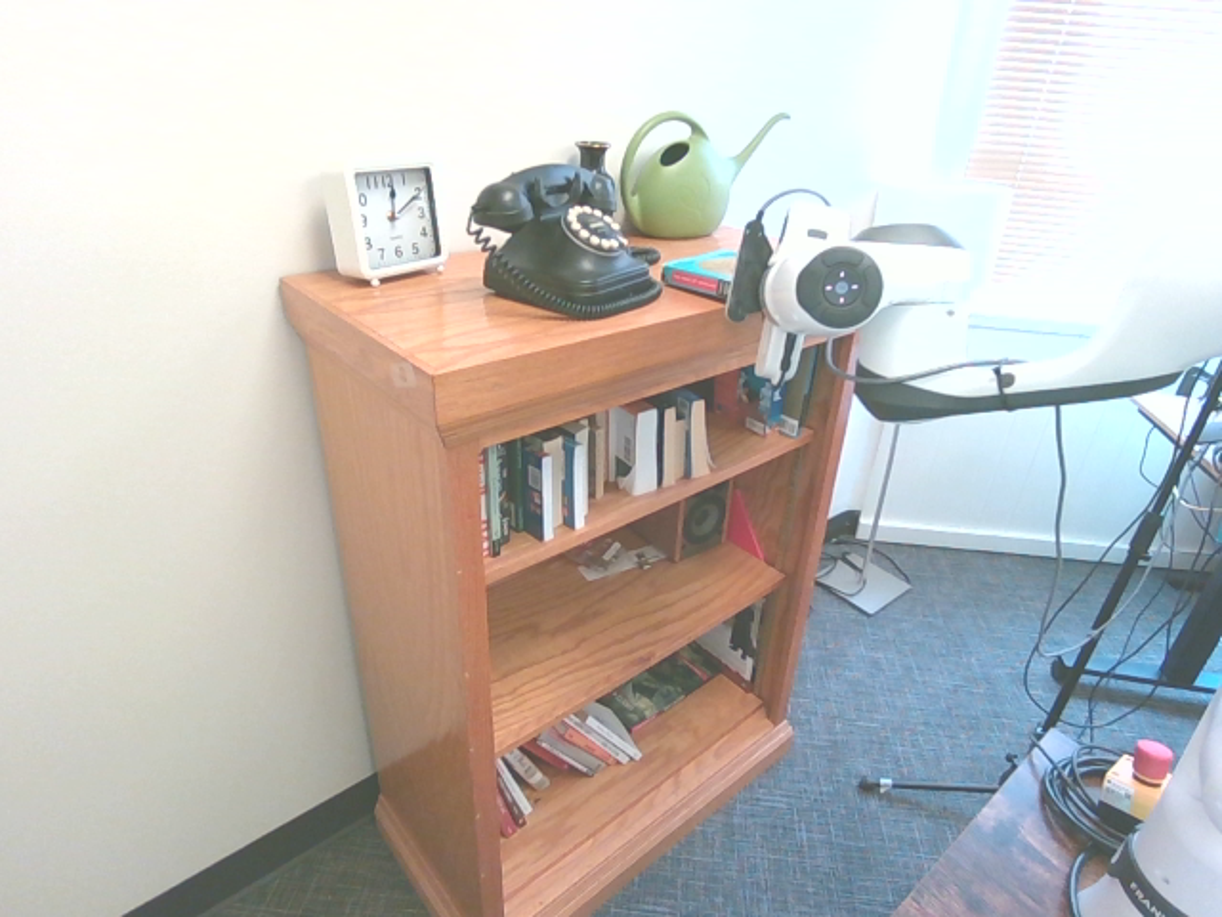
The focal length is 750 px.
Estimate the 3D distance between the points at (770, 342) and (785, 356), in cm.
2.8
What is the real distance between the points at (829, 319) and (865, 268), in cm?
5.1
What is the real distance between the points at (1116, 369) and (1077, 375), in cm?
2.7
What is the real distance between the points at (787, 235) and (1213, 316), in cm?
36.9
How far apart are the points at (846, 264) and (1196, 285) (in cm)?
24.3
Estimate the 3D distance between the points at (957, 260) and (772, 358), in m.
0.217
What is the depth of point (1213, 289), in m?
0.529
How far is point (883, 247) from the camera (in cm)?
67.3
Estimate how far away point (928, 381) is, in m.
0.685
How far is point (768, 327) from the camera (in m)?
0.860
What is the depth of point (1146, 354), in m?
0.573
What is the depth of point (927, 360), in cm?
68.3
